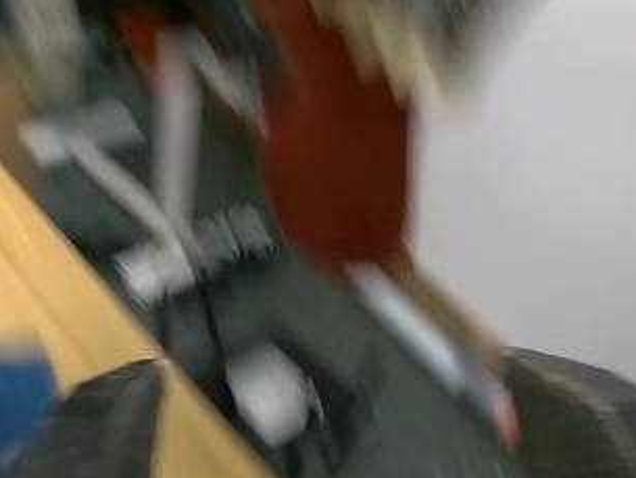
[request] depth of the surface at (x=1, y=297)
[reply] The surface at (x=1, y=297) lies at roughly 38.4 cm from the camera.
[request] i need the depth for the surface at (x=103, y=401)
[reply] From the lens, the surface at (x=103, y=401) is about 8.1 cm away.
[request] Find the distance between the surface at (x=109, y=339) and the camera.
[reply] Relative to the camera, the surface at (x=109, y=339) sits at a depth of 37.2 cm.
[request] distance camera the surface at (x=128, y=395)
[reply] The surface at (x=128, y=395) has a depth from the camera of 8.3 cm.
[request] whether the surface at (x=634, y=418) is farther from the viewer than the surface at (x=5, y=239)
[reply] no
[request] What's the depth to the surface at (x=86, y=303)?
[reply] The camera is separated from the surface at (x=86, y=303) by 38.8 cm.
